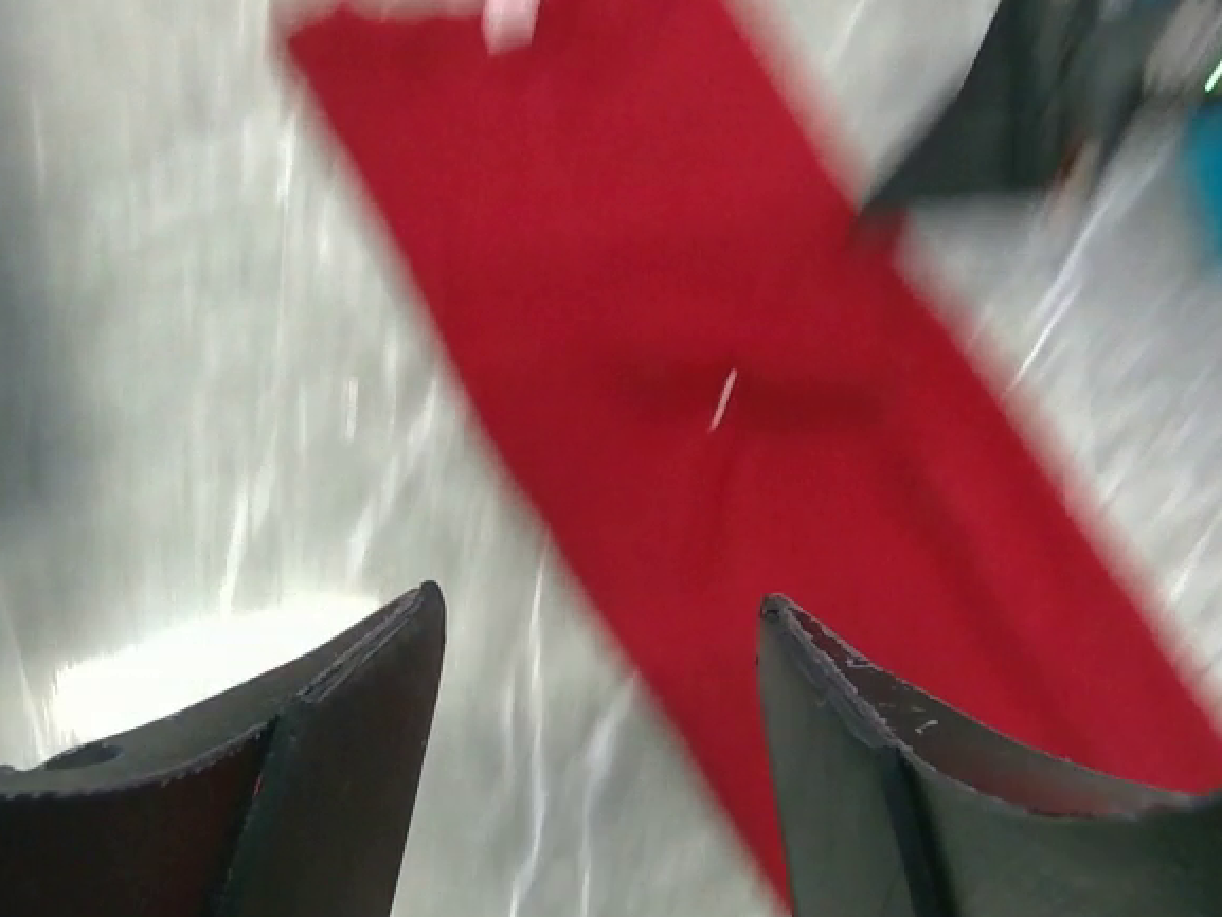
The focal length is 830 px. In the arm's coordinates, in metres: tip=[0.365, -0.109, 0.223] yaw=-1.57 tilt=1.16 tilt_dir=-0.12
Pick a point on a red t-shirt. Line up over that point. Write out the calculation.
Red t-shirt: at (761, 361)
Going straight down, the gripper lands at: (480, 680)
Offset right in the picture ≈ 0.118 m
Offset up in the picture ≈ 0.150 m
Picture right, in the arm's axes = (cos(yaw), sin(yaw)) = (cos(-1.57), sin(-1.57)) = (0.001, -1.000)
Picture up, in the arm's axes = (-sin(yaw), cos(yaw)) = (1.000, 0.001)
Move = offset right × picture right + offset up × picture up = 0.118 × (0.001, -1.000) + 0.150 × (1.000, 0.001) = (0.150, -0.118) m
New position = tip + move = (0.365, -0.109) + (0.150, -0.118) = (0.515, -0.227) m
Distance to move = √(0.150² + (-0.118)²) = 0.191 m
Lined up already (within 0.02 m)? 0.191 ≥ 0.02, so no
